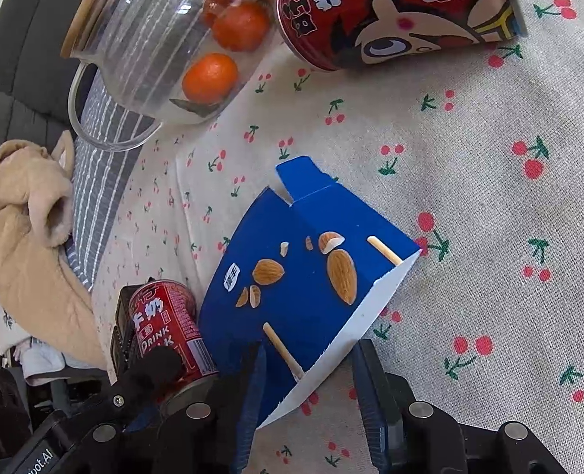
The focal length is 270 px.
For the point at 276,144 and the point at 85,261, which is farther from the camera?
the point at 85,261

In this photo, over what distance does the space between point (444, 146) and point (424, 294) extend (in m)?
0.052

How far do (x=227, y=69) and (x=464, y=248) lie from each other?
0.574 ft

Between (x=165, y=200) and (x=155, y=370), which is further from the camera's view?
(x=165, y=200)

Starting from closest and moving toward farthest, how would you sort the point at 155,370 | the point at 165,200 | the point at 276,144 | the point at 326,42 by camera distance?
the point at 326,42 → the point at 155,370 → the point at 276,144 → the point at 165,200

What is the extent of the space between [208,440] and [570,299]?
0.107 m

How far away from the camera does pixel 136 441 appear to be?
60 mm

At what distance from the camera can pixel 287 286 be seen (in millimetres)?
113

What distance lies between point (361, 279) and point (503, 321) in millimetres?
48

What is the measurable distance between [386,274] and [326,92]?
9.4 cm

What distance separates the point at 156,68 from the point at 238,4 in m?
0.068

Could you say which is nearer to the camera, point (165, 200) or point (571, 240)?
point (571, 240)

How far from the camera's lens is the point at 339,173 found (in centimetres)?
12.7

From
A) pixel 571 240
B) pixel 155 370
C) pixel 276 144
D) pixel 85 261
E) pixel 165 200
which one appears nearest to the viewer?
pixel 571 240

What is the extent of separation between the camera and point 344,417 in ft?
0.364

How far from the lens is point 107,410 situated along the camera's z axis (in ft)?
0.326

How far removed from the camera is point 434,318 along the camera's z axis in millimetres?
92

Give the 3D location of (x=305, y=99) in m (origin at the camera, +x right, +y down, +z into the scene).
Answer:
(0.006, -0.070, 0.147)

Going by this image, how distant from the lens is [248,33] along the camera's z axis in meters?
0.171

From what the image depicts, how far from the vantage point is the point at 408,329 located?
0.098 meters

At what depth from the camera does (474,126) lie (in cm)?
8.7

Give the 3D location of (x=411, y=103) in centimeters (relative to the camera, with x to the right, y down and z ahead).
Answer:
(4.5, -5.2, 10.5)

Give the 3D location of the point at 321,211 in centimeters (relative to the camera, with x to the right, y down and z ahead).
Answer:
(1.1, -0.9, 11.4)
